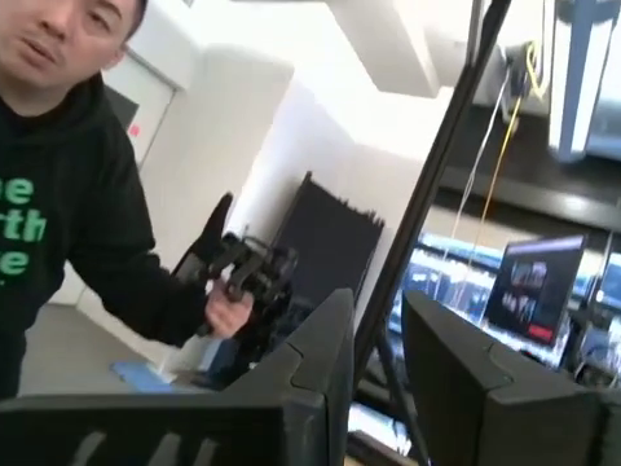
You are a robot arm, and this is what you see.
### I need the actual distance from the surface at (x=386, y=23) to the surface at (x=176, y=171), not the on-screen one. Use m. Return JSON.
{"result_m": 1.98}

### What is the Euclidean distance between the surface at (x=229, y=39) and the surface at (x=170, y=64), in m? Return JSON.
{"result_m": 0.54}

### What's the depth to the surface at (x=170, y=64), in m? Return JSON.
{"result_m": 3.48}

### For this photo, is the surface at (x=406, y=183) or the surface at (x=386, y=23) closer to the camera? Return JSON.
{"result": "surface at (x=386, y=23)"}

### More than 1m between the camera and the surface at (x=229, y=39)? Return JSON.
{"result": true}

